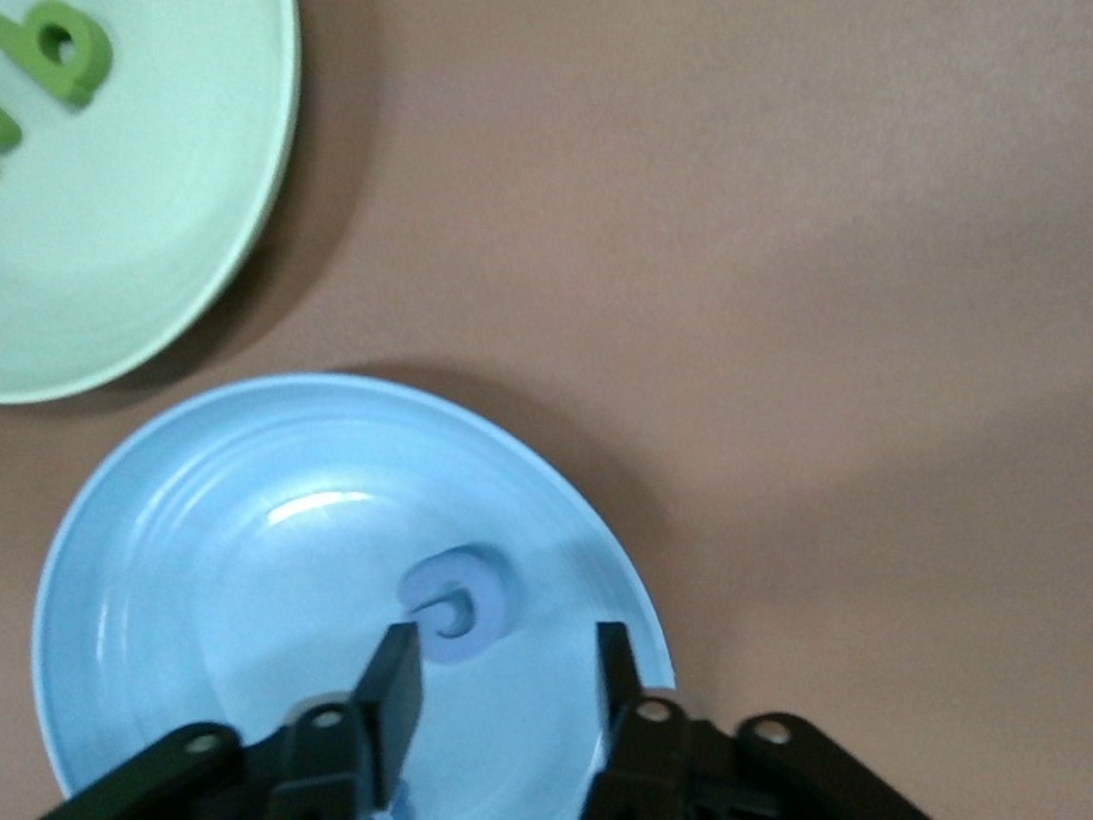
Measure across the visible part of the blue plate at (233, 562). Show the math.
Physical size ≈ 18.8 cm
Edge pixels: (45, 571), (655, 616)
Size in the image = √((655 - 45)² + (616 - 571)²) = 612 px
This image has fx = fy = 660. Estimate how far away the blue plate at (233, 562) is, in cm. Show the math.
Depth = focal length × physical size / size in the image = 660 × 18.8 / 612 = 20.3 cm
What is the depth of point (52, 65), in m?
0.199
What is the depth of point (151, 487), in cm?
20.6
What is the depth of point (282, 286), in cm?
20.8
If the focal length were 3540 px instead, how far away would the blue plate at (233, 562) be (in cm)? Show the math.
Depth = focal length × physical size / size in the image = 3540 × 18.8 / 612 = 108.7 cm
